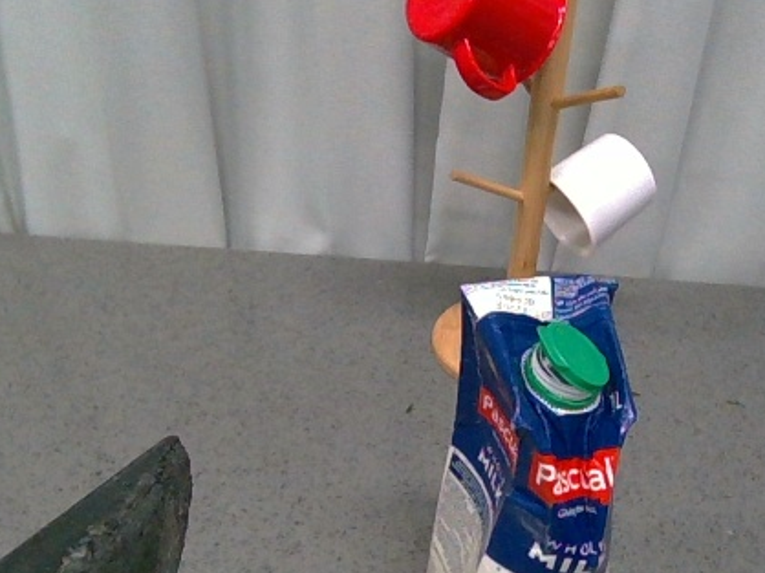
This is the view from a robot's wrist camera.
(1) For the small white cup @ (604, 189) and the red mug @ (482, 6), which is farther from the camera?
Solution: The more distant is the small white cup.
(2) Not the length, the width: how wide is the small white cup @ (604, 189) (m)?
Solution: About 0.085 meters across.
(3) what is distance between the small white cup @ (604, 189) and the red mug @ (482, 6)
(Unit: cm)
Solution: Approximately 17.2 centimeters.
